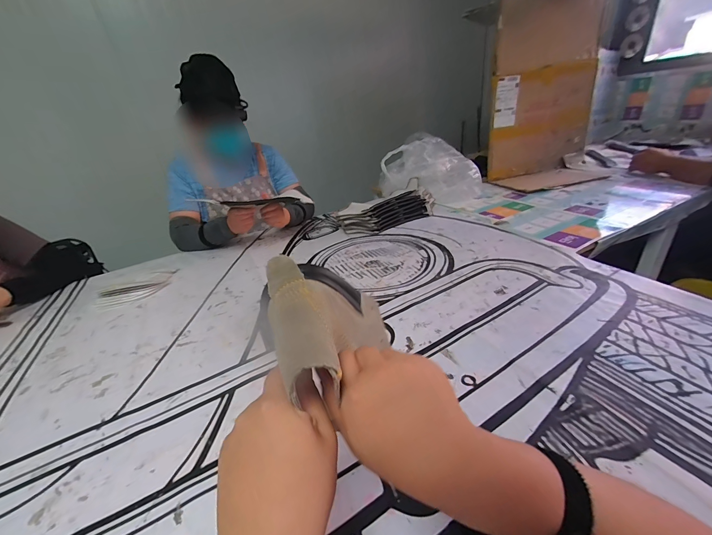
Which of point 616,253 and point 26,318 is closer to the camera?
point 26,318

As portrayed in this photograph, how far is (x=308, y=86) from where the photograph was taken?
193.4cm

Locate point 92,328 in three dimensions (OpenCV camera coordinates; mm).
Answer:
(-609, 140, 700)

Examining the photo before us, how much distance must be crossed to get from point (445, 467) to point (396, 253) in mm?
673

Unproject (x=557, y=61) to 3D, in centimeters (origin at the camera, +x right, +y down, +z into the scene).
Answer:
(68.7, -70.1, 103.1)

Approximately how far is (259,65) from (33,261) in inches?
61.70

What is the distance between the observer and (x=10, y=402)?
0.522 metres

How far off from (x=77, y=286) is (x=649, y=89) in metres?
2.136

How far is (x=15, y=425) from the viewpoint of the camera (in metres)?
0.480

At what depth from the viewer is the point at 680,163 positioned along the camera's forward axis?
0.882m

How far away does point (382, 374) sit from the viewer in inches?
7.89

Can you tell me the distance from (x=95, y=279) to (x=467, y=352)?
1.058 meters

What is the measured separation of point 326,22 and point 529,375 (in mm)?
2045

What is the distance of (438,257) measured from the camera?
778 millimetres

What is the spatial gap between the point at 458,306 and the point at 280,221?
623 mm

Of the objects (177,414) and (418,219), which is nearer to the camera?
(177,414)

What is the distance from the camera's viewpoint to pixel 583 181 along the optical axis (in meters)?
1.034

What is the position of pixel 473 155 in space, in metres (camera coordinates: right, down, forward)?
(0.589, -0.560, 1.523)

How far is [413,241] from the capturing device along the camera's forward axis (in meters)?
0.877

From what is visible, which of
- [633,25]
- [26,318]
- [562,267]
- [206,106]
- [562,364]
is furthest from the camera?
[633,25]

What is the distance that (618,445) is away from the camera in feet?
1.131

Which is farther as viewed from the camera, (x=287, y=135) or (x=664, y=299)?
(x=287, y=135)

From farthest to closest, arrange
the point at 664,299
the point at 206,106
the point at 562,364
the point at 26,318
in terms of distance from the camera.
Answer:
the point at 206,106 → the point at 26,318 → the point at 664,299 → the point at 562,364
